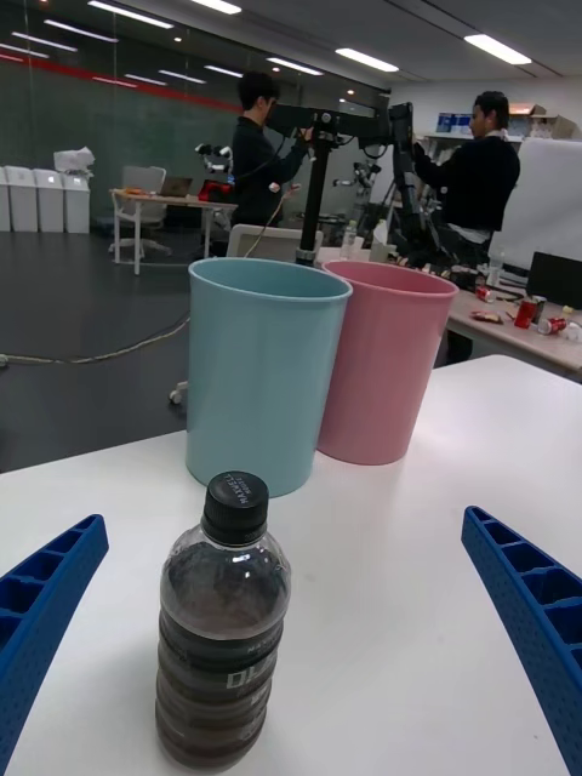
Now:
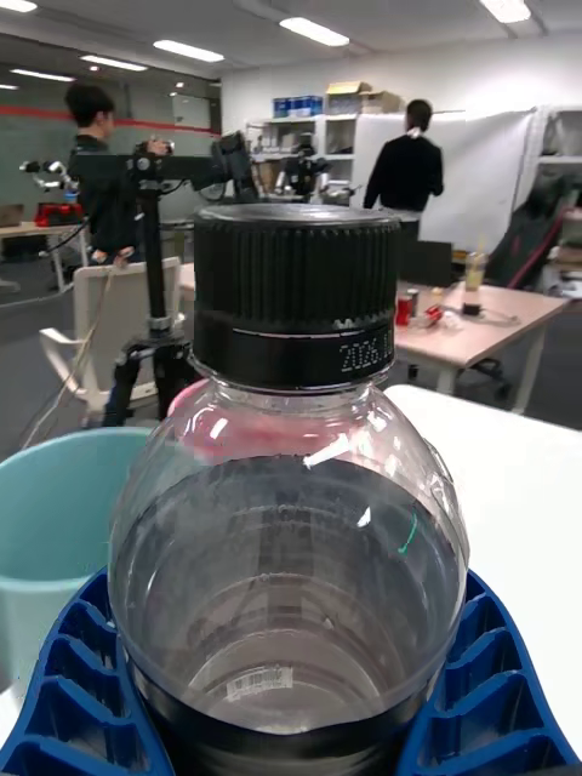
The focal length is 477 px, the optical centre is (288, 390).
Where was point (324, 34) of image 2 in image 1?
[506, 52]
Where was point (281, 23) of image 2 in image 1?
[466, 38]
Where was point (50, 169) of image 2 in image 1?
[220, 153]
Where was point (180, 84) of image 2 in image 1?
[351, 91]
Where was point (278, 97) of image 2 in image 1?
[444, 112]
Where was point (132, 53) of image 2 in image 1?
[313, 58]
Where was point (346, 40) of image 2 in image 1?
[528, 60]
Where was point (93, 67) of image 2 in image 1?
[276, 68]
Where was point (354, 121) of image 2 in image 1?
[520, 144]
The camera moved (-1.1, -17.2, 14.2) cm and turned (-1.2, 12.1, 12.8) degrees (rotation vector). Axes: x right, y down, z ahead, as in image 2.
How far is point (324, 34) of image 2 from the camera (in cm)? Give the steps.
Same point in image 1: (506, 52)
Lens distortion: small
With the camera's turn undone = (506, 52) rotated by (1.2, -12.1, -12.8) degrees = (321, 28)
Parallax in y = 28 - 34 = -6 px, too small to triangulate
Depth by eye ≈ 570.1 cm
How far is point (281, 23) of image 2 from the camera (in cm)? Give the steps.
Same point in image 1: (466, 38)
Lens distortion: small
With the camera's turn undone = (466, 38) rotated by (1.2, -12.1, -12.8) degrees = (281, 17)
Parallax in y = 17 - 23 = -6 px, too small to triangulate
Depth by eye ≈ 542.7 cm
